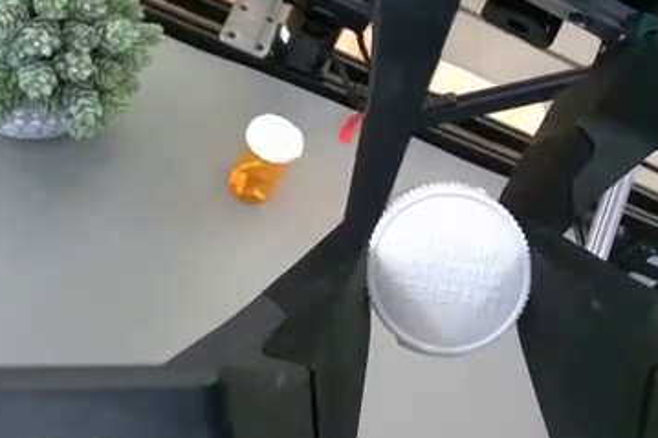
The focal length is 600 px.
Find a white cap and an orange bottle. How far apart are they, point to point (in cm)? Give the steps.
White cap: pixel (449, 270), depth ≈ 9.3 cm
Orange bottle: pixel (263, 158), depth ≈ 45.9 cm
Difference across the image ≈ 10.7 cm
Depth difference = 45.9 − 9.3 = 36.6 cm
Distance = √(difference across the image² + depth difference²) = √(10.7² + 36.6²) = 38.1 cm
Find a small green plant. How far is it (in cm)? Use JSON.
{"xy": [37, 37], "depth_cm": 35.0}
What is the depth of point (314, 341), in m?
0.063
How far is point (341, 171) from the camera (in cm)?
56.5
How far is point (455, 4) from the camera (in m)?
0.118
